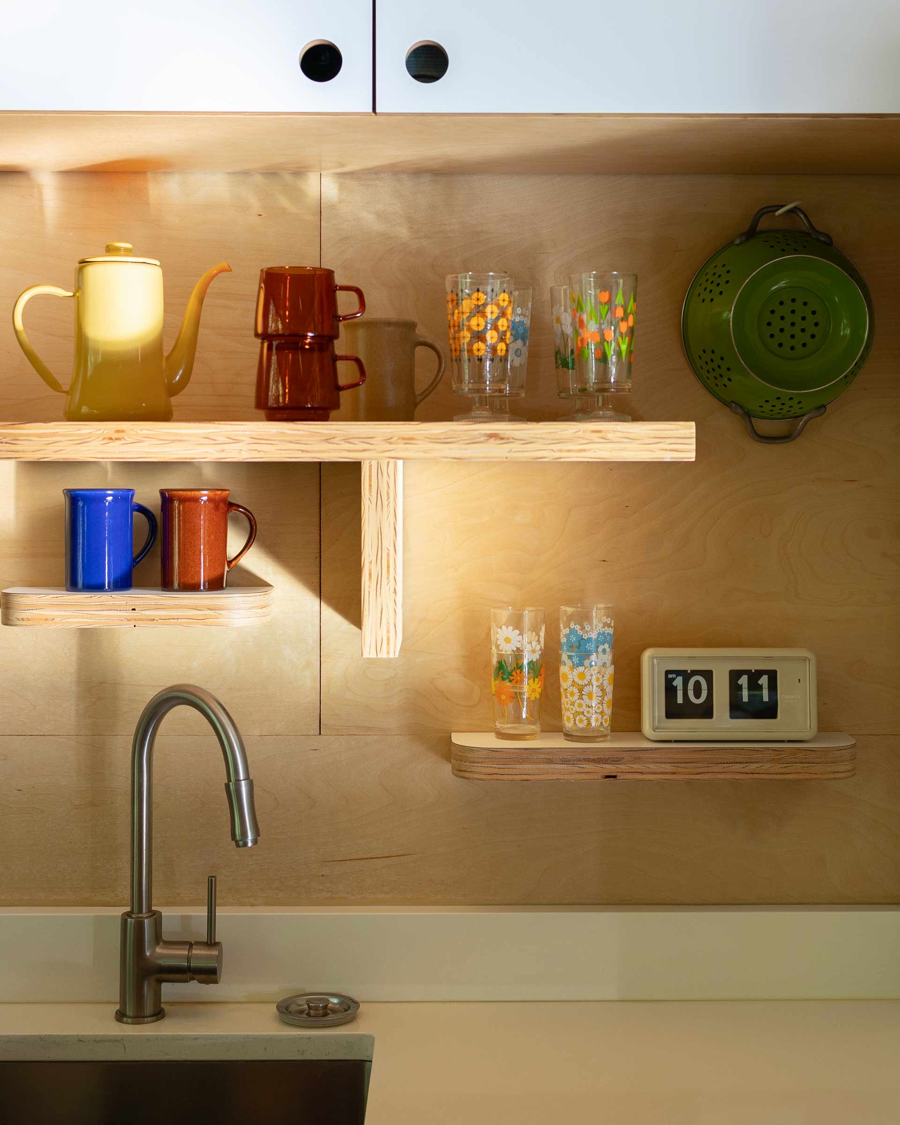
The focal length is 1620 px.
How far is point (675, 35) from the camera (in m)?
1.512
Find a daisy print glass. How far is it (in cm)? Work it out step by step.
Pixel: (585, 671)
Endpoints: (586, 604), (586, 741)
Size in pixels = 741 - 604 = 137 px
Real size: about 14.6 cm
Distance from the camera = focal length * real size / size in pixels = 1620 * 14.6 / 137 = 172.6 cm
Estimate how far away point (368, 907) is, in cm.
180.4
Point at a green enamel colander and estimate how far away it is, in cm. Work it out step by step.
Pixel: (776, 323)
Endpoints: (765, 440), (790, 206)
Size in pixels = sqrt((790 - 765)^2 + (440 - 206)^2) = 235 px
Real size: about 25.0 cm
Distance from the camera = focal length * real size / size in pixels = 1620 * 25.0 / 235 = 172.3 cm
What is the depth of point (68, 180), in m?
1.775
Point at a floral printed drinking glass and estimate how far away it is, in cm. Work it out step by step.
Pixel: (487, 342)
Endpoints: (484, 273), (492, 421)
Size in pixels = sqrt((492 - 484)^2 + (421 - 273)^2) = 148 px
Real size: about 15.0 cm
Distance from the camera = focal length * real size / size in pixels = 1620 * 15.0 / 148 = 164.2 cm
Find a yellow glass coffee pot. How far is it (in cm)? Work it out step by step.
Pixel: (121, 339)
Endpoints: (116, 420), (127, 242)
Size in pixels = sqrt((127 - 116)^2 + (420 - 242)^2) = 178 px
Real size: about 17.9 cm
Distance from the camera = focal length * real size / size in pixels = 1620 * 17.9 / 178 = 162.9 cm
